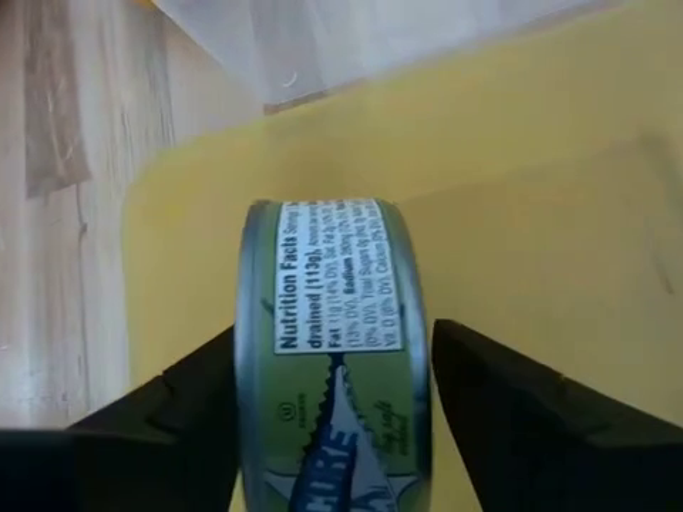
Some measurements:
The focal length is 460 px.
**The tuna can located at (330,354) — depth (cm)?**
The tuna can located at (330,354) sits about 7.8cm away.

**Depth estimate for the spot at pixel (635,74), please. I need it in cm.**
Approximately 15.9cm.

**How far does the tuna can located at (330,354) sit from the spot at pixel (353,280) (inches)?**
Straight line: 0.6in.

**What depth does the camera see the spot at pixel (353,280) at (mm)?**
The camera is 85mm from the spot at pixel (353,280).

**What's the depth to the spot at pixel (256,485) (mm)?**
Maybe 77mm.

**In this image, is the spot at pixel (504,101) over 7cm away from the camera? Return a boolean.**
True

